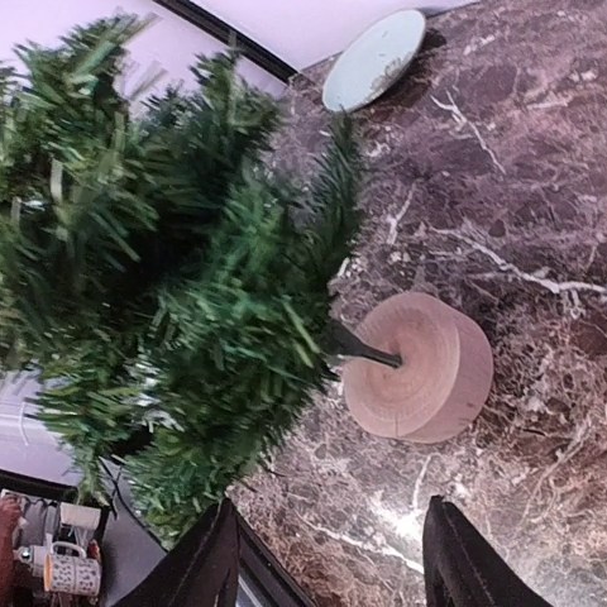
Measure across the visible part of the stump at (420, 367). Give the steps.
Physical size ~ 10.0 cm
Edges: (390, 438), (447, 304)
Apparent size = sqrt((447 - 390)**2 + (438 - 304)**2) = 146 px
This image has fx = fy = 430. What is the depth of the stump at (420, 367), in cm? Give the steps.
Distance from the camera = focal length * physical size / apparent size = 430 * 10.0 / 146 = 29.5 cm
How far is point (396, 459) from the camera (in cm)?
33.3
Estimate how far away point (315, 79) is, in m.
0.724
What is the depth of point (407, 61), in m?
0.486
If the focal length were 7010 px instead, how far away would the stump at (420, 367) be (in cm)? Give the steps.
Distance from the camera = focal length * physical size / apparent size = 7010 * 10.0 / 146 = 480.1 cm
